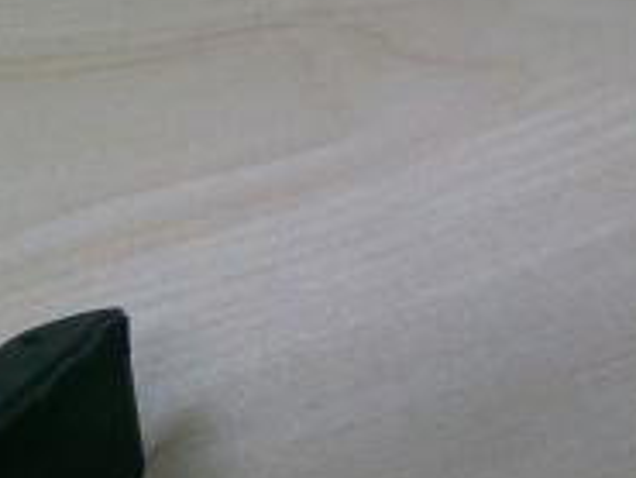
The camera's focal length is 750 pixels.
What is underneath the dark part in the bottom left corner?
A pale wooden surface
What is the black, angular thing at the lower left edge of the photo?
Part of the gripper, likely a finger
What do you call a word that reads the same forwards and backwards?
A palindrome
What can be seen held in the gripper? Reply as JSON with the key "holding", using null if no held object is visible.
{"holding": null}
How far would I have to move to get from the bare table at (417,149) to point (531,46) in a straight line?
About 3.0 cm.
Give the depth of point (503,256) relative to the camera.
About 11.1 cm.
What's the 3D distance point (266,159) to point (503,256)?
About 4.2 cm.
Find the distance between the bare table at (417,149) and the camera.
About 12.3 cm.
